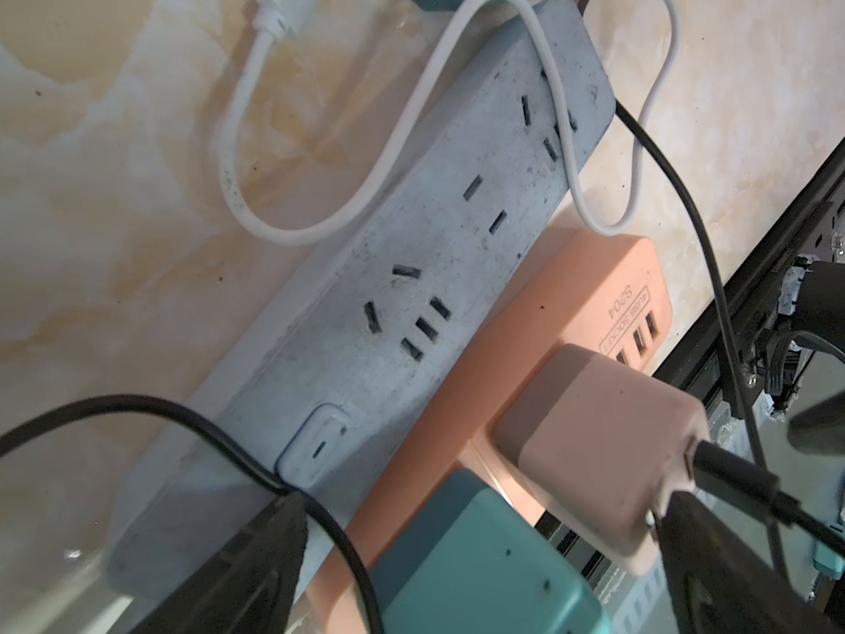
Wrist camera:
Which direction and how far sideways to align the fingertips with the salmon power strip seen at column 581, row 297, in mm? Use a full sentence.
The side offset from the fingertips to the salmon power strip seen at column 581, row 297 works out to 38 millimeters right.
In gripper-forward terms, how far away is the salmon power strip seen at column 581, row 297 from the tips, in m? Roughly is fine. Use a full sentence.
In the gripper's forward direction, the gap from the tips to the salmon power strip seen at column 581, row 297 measures 0.07 meters.
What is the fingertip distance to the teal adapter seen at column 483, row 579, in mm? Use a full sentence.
The straight-line distance between the gripper tips and the teal adapter seen at column 483, row 579 is 10 millimeters.
